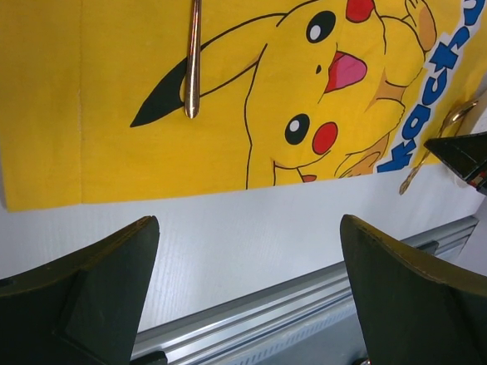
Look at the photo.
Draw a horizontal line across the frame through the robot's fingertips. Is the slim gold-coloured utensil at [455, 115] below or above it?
above
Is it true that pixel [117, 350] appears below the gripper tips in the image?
yes
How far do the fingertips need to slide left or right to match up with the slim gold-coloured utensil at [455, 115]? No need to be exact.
29 centimetres right
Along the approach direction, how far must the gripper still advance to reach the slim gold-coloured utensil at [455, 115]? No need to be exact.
28 centimetres
